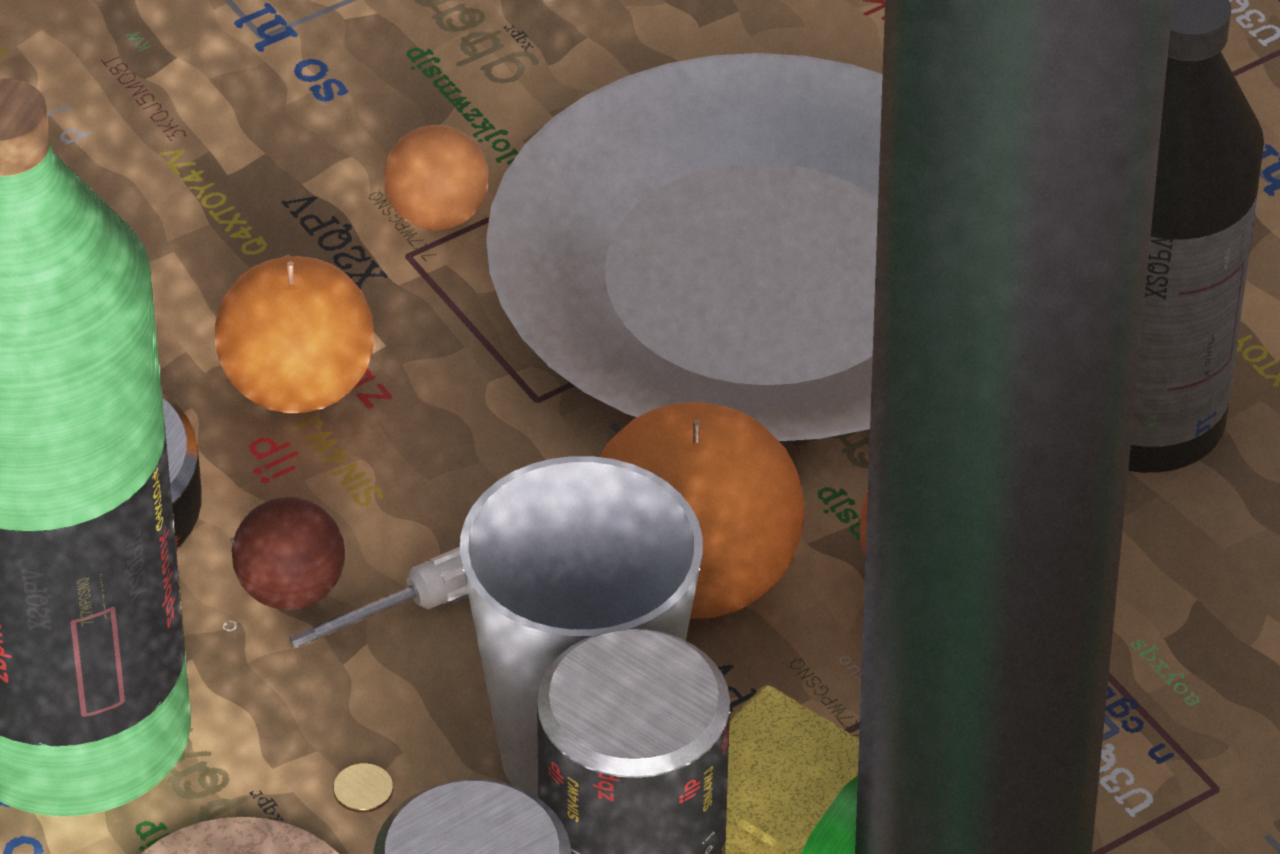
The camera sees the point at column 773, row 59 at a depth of 7 feet.
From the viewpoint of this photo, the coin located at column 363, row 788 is 6 feet away.
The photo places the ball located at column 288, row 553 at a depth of 6 feet.
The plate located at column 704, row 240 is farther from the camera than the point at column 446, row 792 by 1 foot.
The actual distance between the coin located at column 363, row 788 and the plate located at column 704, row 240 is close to 1 foot.
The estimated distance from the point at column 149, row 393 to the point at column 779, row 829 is 1 foot.
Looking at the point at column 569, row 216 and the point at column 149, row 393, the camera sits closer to the point at column 149, row 393.
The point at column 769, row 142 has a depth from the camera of 7 feet.
